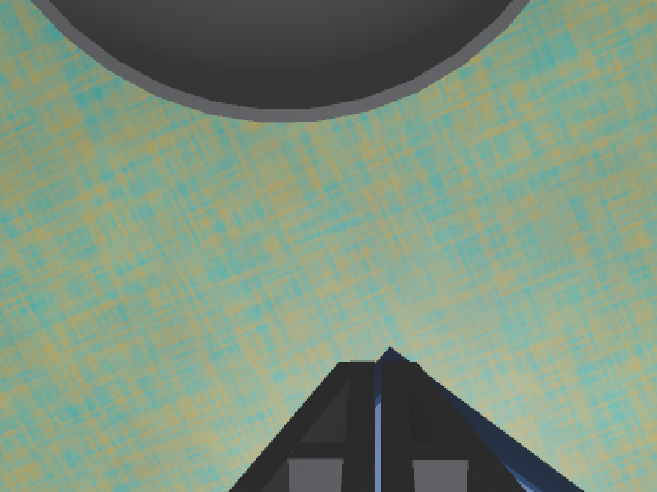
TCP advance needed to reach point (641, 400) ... 4.2 inches.
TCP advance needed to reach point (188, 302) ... 4.2 inches.
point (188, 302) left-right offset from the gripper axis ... 2.0 inches left.
